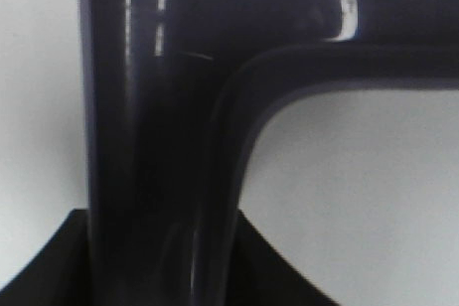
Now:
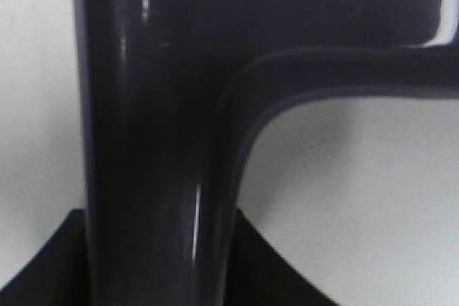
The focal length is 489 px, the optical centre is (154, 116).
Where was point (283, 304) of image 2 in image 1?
on the gripper
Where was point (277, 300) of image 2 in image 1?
on the gripper
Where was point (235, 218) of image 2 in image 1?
on the gripper
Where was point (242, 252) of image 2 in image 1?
on the gripper
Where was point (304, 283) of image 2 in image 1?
on the gripper
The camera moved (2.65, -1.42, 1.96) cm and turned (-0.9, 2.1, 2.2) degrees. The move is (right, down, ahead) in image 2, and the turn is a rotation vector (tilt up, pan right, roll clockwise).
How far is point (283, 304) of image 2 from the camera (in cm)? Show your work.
In image 1: it moves with the camera, so can't triangulate
Estimated depth ≈ 7.8 cm
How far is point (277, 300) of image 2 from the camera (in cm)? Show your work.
In image 1: it moves with the camera, so can't triangulate
Estimated depth ≈ 7.9 cm
